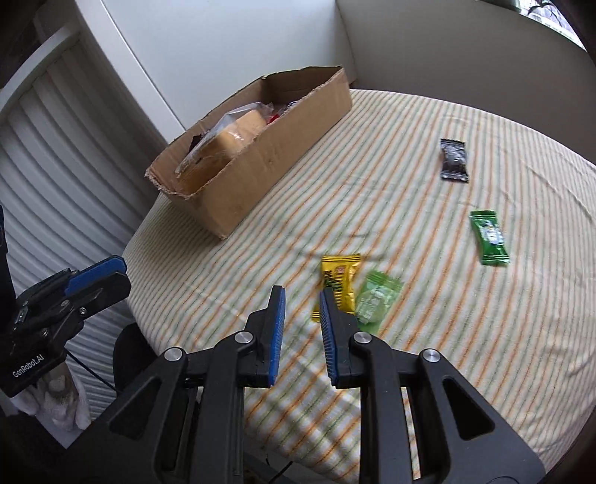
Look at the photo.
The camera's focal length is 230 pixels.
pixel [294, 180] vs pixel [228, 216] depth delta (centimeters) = 3.0
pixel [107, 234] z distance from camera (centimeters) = 36.9
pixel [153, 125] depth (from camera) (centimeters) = 27.2
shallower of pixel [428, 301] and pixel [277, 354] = pixel [277, 354]
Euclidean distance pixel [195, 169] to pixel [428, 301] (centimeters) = 21.2
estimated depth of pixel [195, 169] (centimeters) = 18.7
